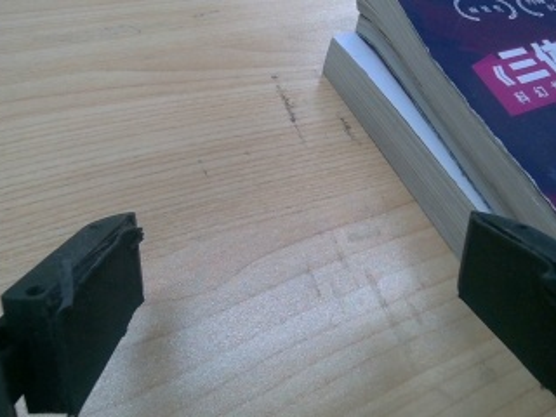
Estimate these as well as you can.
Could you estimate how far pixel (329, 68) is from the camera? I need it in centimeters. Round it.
17

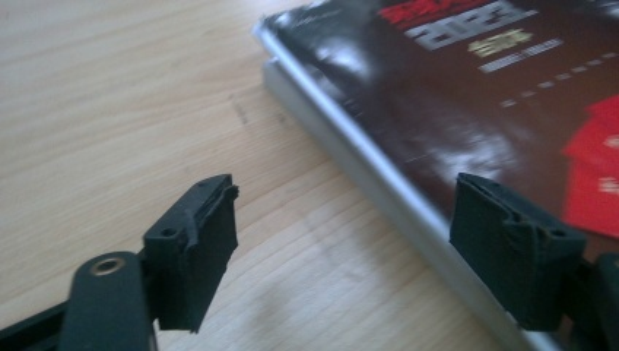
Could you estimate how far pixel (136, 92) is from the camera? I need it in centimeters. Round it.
22

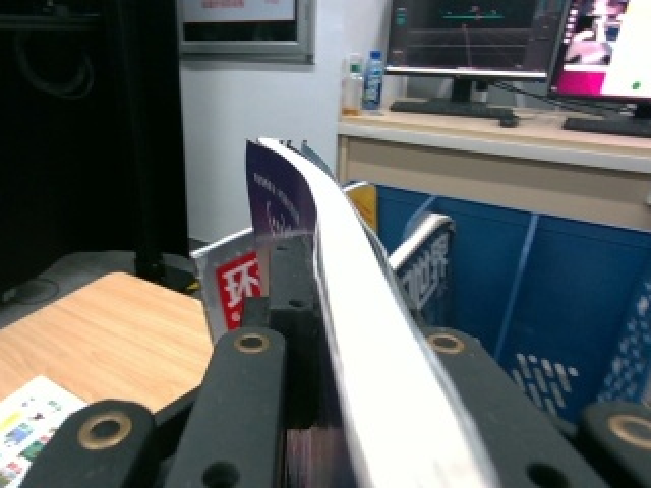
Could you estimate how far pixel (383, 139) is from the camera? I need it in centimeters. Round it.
153

